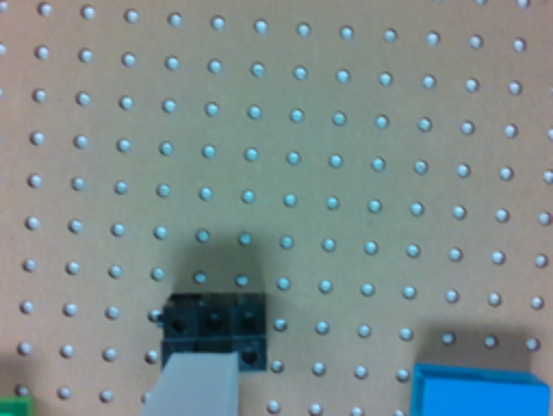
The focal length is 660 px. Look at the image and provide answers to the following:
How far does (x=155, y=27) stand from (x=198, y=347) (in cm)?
18.8

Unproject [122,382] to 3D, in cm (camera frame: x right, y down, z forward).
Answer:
(-9.3, 10.5, 40.4)

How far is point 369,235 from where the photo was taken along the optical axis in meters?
0.400

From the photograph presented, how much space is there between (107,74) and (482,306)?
10.36 inches

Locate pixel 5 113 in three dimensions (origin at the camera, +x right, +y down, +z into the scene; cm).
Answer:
(-16.0, -5.6, 39.4)

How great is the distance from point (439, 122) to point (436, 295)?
10.4 centimetres

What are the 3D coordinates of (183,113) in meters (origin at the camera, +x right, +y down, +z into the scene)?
(-0.056, -0.056, 0.395)

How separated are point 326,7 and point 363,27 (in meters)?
0.025

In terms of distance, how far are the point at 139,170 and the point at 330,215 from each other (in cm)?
11.7

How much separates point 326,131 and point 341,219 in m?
0.054

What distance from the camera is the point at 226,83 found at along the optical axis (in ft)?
1.294

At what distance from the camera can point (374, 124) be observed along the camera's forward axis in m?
0.396

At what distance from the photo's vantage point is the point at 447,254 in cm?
40.1

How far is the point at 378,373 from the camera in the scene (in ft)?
1.328

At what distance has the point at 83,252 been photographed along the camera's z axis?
399 mm

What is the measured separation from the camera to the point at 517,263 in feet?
1.318

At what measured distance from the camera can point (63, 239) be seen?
399mm

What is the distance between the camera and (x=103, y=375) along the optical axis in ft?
1.324
